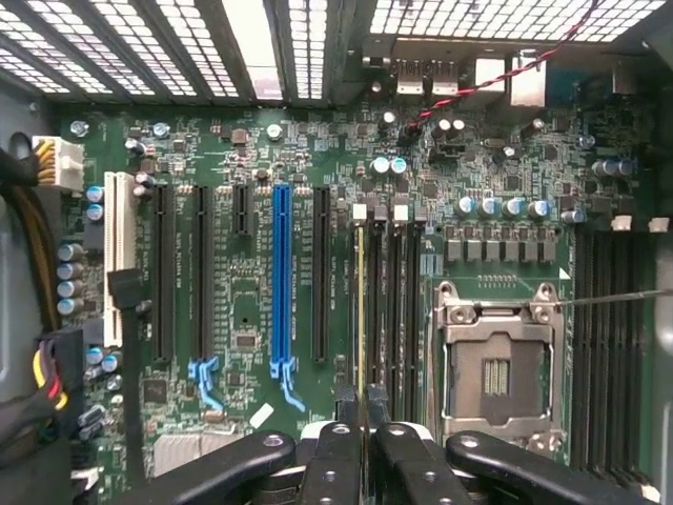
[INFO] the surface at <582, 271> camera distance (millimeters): 225
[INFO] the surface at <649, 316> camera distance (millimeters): 232
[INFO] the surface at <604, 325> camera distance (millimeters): 228
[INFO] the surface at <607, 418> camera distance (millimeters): 229
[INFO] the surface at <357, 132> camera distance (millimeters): 221
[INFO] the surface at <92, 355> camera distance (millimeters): 208
